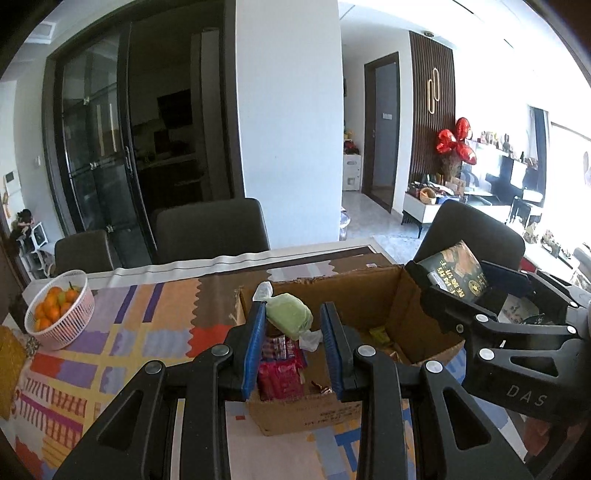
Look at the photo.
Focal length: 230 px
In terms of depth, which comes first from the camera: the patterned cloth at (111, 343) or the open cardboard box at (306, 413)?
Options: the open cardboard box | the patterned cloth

the open cardboard box

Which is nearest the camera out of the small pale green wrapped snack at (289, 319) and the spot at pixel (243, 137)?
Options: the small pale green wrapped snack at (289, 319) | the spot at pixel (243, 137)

the small pale green wrapped snack at (289, 319)

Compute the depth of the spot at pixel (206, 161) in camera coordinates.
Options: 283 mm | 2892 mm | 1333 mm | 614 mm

1333 mm

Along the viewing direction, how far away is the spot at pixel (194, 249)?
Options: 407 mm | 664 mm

664 mm

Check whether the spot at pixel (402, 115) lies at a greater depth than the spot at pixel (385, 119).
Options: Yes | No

No

